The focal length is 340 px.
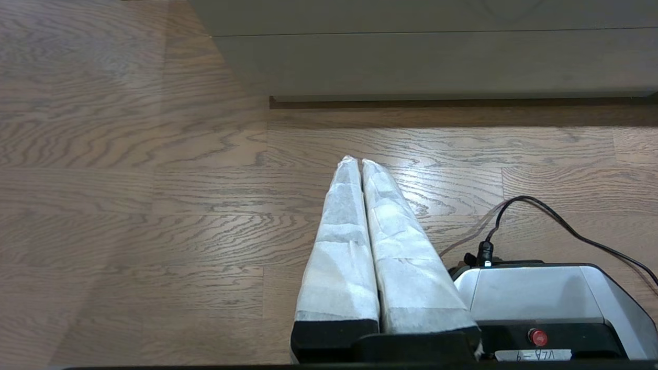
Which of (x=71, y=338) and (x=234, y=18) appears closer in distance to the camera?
(x=234, y=18)

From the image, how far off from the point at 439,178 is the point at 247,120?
1.769 ft

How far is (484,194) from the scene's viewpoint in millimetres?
889

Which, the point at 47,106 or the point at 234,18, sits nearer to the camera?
the point at 234,18

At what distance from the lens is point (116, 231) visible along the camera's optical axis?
89.1 centimetres

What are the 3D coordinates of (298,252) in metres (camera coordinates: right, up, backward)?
(-0.080, -0.173, -0.874)

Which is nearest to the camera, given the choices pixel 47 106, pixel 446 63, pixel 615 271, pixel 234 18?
pixel 234 18

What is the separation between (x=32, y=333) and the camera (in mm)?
852

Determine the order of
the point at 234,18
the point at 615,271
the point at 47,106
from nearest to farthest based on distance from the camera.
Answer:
the point at 234,18 → the point at 615,271 → the point at 47,106

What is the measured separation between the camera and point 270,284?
0.86 meters

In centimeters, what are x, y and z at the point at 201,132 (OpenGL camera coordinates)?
(-34.9, 14.2, -93.3)

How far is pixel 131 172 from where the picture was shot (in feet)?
3.01

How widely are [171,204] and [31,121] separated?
0.47 meters

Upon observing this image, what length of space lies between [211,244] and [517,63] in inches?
32.13

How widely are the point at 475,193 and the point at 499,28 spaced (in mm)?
435

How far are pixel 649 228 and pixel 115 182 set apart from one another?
139.5cm

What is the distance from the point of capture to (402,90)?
0.83m

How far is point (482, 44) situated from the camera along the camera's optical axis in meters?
0.62

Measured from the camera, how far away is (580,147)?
90.3 centimetres

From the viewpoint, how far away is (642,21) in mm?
558

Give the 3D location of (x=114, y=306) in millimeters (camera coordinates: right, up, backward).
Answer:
(-546, -309, -859)

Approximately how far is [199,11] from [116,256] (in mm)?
674

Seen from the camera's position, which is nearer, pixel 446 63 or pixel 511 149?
pixel 446 63
